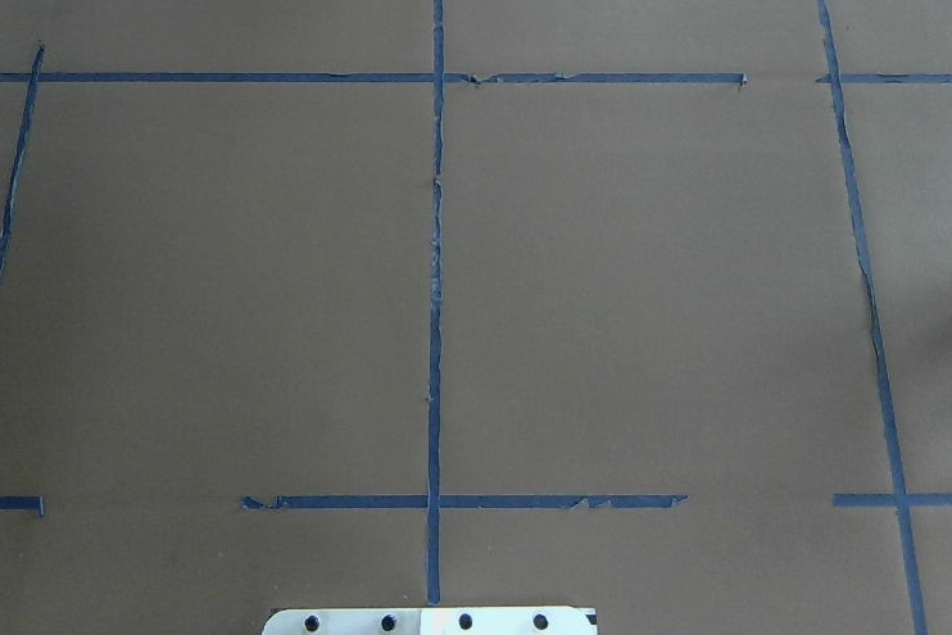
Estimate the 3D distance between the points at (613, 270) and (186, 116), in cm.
44.0
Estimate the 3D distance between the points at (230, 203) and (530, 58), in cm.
32.7
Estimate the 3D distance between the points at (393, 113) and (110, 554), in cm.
46.0
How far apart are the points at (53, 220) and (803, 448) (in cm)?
70.6
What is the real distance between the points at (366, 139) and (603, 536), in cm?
41.5
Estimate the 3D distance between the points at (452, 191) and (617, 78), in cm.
20.5
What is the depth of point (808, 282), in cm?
82.6
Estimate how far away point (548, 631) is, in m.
0.71
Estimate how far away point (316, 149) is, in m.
0.87
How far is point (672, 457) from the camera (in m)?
0.77
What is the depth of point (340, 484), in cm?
76.1
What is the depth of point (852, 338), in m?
0.81
